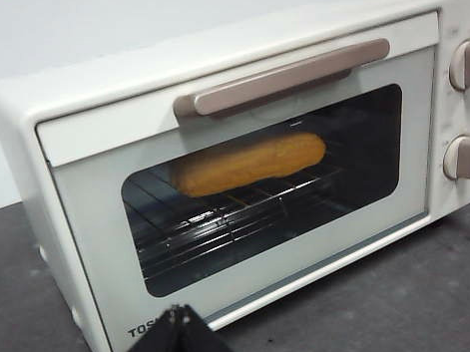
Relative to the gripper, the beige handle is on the right.
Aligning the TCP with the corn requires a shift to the right.
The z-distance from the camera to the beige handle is 240 mm.
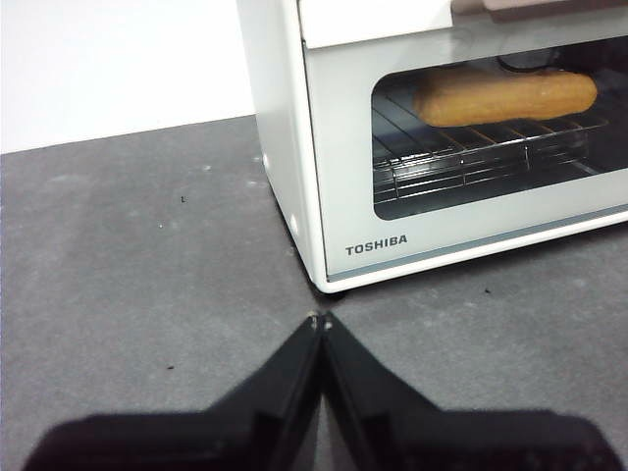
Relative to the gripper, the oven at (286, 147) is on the left.
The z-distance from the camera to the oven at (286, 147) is 271 mm.
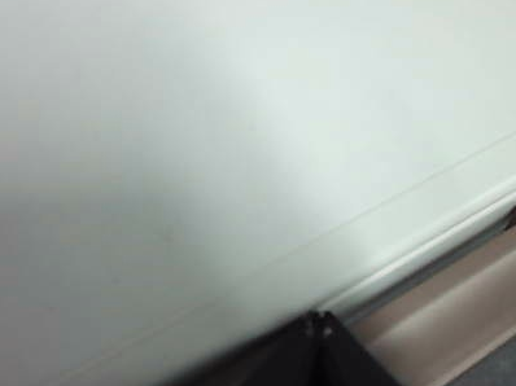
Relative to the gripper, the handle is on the right.
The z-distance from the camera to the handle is 149 mm.
